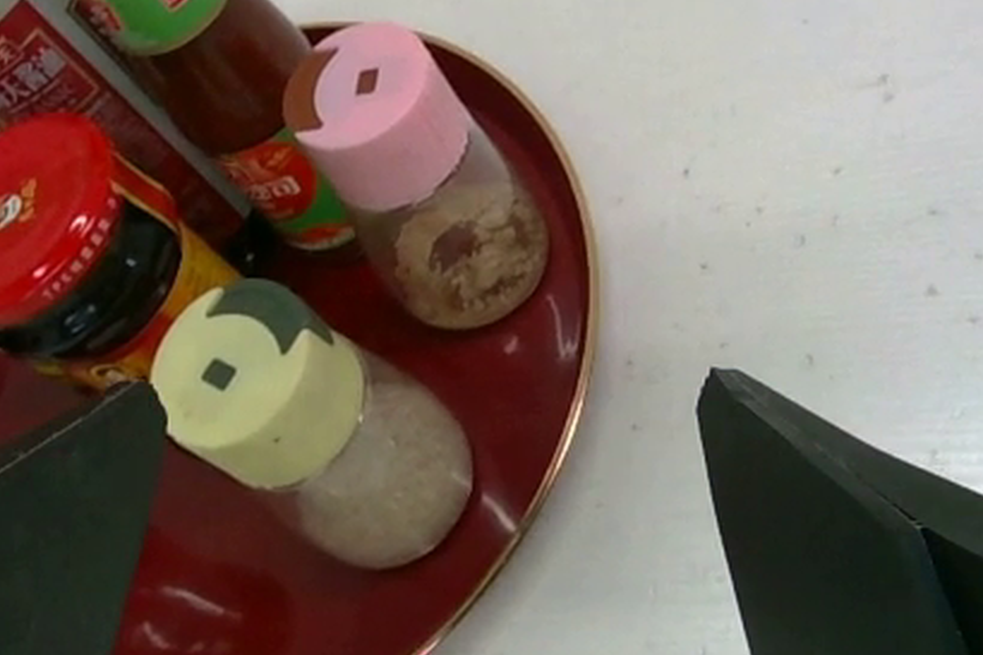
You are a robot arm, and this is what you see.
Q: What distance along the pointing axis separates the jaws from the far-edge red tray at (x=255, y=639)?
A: Approximately 30 millimeters.
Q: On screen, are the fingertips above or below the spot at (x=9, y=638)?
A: In the frame, the fingertips are above the spot at (x=9, y=638).
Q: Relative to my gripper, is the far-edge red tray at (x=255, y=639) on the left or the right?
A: Hmm, left.
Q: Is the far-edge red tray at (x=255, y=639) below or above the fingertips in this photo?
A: In the photo, the far-edge red tray at (x=255, y=639) is below the fingertips.
